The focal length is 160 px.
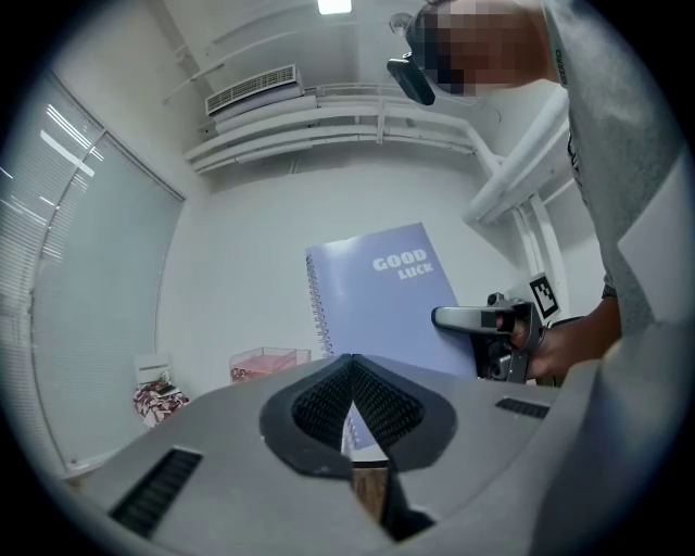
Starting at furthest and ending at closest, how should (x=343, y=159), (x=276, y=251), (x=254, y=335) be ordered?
(x=343, y=159) > (x=276, y=251) > (x=254, y=335)

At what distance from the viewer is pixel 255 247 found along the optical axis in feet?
4.355

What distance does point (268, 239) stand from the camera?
134.6cm

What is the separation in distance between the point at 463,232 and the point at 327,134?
1.484 m

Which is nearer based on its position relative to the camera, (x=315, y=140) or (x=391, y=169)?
(x=315, y=140)

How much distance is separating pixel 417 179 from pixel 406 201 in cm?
34.9

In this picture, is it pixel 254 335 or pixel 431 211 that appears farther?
pixel 431 211

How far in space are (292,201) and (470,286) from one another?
1746 mm

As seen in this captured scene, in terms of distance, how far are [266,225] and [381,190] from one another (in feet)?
3.702

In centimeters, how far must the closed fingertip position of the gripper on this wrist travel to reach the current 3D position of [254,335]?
123.8

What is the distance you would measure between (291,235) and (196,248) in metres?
1.101

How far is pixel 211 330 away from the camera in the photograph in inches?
41.82

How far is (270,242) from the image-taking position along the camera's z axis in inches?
52.44

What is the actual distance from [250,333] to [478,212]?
211.2 cm

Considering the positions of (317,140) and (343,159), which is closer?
(317,140)

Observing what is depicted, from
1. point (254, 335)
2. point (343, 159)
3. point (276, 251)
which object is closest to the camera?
point (254, 335)

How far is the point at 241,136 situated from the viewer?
1.065 m

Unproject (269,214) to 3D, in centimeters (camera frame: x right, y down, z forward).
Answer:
(-75.1, -57.4, 145.1)

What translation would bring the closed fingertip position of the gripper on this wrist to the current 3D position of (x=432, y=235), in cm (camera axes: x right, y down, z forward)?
(70.6, -37.8, 115.9)

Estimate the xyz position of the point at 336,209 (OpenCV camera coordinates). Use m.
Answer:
(-0.103, -0.578, 1.402)

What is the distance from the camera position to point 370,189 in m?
1.450

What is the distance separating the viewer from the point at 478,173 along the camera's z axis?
144.6 cm

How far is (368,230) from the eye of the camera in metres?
1.320

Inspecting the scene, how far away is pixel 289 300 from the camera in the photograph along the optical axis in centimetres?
114.9

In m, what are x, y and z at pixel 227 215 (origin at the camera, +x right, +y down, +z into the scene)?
(-1.317, -0.639, 1.511)

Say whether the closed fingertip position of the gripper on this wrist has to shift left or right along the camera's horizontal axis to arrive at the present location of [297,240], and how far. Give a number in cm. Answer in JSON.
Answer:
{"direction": "left", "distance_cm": 43.0}

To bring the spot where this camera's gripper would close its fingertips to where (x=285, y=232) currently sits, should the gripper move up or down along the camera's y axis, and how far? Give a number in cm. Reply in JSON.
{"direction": "up", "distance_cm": 41.0}
